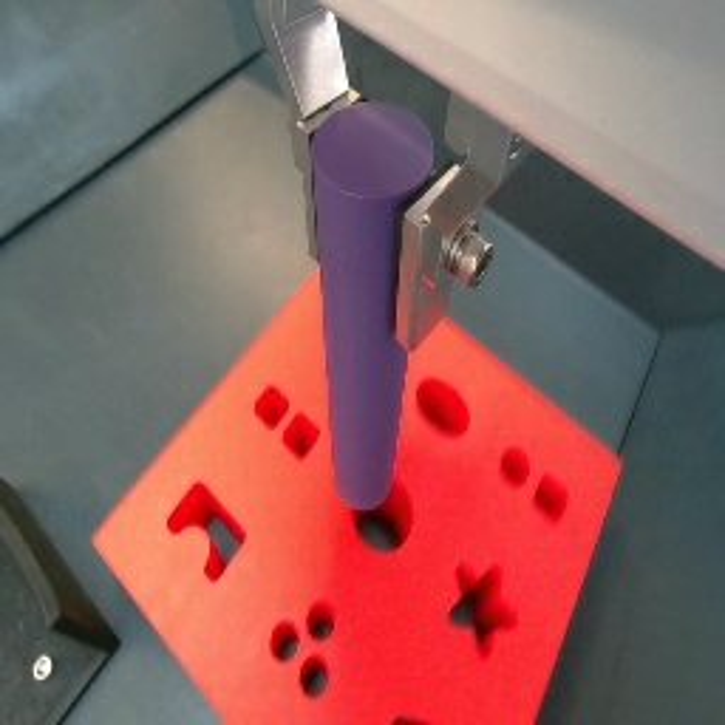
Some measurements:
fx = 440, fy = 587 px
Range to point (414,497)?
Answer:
26.6 centimetres
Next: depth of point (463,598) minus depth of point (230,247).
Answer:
-12.4 centimetres
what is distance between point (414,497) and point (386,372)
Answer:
12.5 centimetres
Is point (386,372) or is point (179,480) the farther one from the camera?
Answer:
point (179,480)
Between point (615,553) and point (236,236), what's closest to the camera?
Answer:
point (615,553)
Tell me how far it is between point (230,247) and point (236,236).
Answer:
1.2 centimetres
